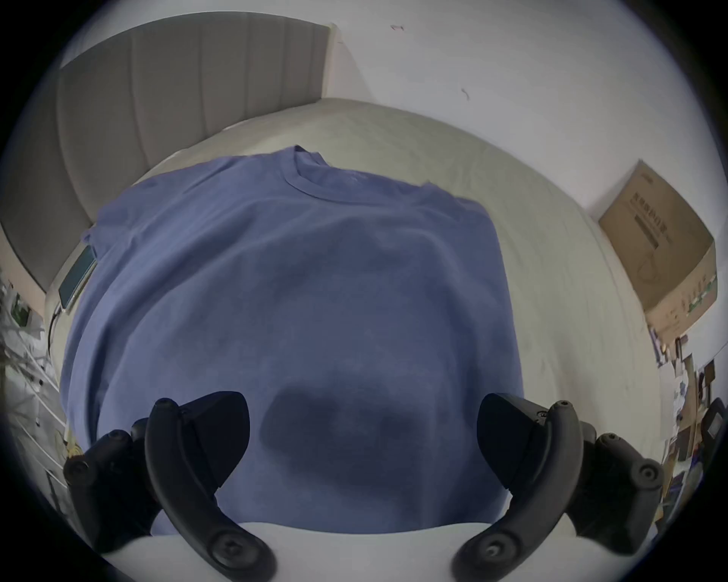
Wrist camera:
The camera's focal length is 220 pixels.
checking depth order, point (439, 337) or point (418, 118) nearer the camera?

Weighing point (439, 337) against point (418, 118) for camera distance, the nearer is point (439, 337).

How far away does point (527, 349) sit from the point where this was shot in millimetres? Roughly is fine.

The range from the camera to point (527, 349) is 149mm.

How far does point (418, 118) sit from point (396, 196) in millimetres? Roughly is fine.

distance from point (396, 196) to point (418, 118) is roughly 672mm

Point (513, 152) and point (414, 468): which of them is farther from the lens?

Of point (513, 152) and point (414, 468), the more remote from the camera is point (513, 152).

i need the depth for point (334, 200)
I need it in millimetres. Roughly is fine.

The depth of point (334, 200) is 197mm.

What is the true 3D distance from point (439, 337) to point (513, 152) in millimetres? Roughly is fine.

The Euclidean distance from point (439, 337) to point (513, 152) measures 991mm.

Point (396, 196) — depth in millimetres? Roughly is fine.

Point (396, 196) lies at roughly 220mm from the camera.

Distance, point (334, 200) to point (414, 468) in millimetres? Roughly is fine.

Going straight from point (334, 200) to point (414, 468) covers 221mm.

